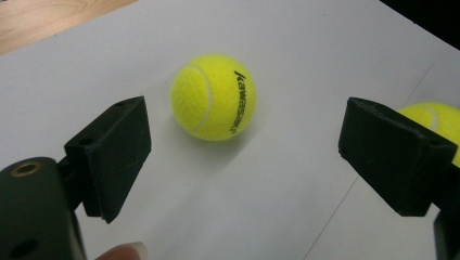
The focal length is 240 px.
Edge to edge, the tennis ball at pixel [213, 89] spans 61 mm.
